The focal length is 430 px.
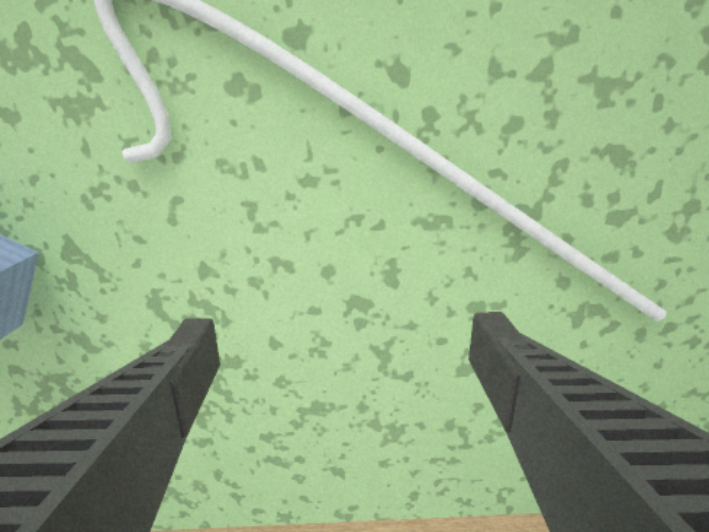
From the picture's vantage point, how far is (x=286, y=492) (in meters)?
0.214

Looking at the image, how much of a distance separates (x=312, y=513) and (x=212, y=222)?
6.42 inches

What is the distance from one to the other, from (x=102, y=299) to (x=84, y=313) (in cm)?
1.2

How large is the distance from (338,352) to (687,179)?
0.456 ft

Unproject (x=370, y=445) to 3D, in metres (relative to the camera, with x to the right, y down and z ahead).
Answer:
(0.008, 0.086, 0.200)

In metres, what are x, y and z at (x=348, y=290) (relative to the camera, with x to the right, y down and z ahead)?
(-0.002, 0.010, 0.170)

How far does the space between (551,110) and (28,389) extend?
24.9 centimetres

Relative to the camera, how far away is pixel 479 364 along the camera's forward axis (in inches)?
3.90

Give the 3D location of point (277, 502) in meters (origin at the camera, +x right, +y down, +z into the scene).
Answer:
(-0.041, 0.126, 0.217)

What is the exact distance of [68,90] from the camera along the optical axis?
146 mm

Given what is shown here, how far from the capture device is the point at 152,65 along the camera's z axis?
14.2cm

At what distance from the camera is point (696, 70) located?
0.452ft

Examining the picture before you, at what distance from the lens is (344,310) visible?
0.568 feet

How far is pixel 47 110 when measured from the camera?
0.148 meters

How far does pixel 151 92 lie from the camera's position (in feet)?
0.461

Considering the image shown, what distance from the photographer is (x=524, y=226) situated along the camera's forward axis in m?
0.153
